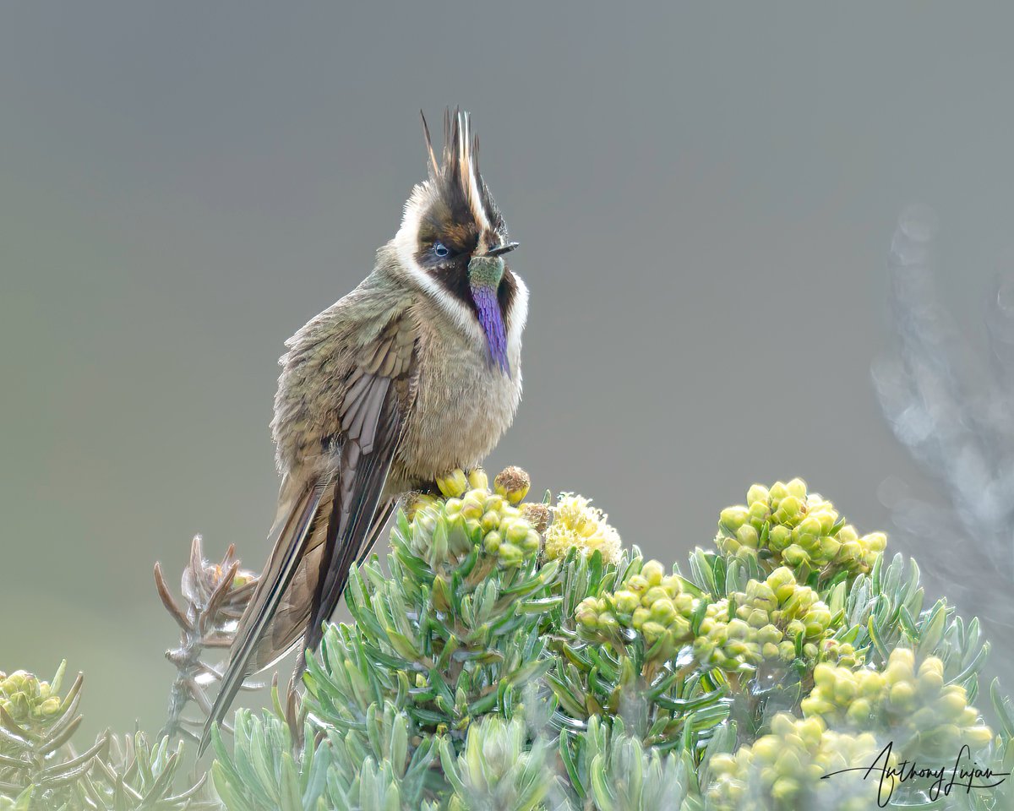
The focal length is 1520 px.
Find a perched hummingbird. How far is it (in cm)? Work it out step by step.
Position in the image: (389, 399)
Edges: (201, 748), (470, 125)
Size in the image = sqrt((470 - 201)^2 + (748 - 125)^2) = 679 px
True size: about 12.2 cm
Depth = focal length * true size / size in the image = 1520 * 12.2 / 679 = 27.3 cm
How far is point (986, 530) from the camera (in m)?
0.127
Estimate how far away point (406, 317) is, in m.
0.278
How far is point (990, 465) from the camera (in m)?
0.126
